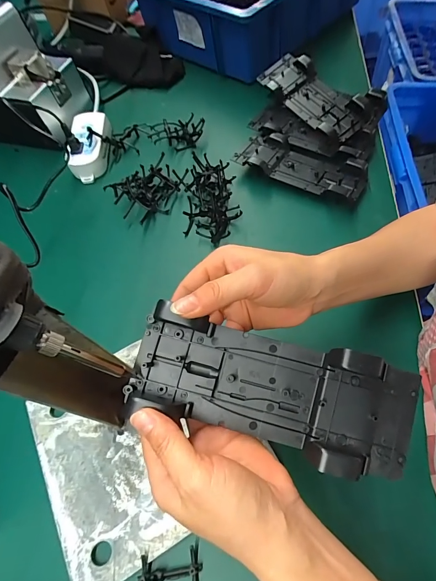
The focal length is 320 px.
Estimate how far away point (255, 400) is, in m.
0.201
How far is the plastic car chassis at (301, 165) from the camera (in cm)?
46.5
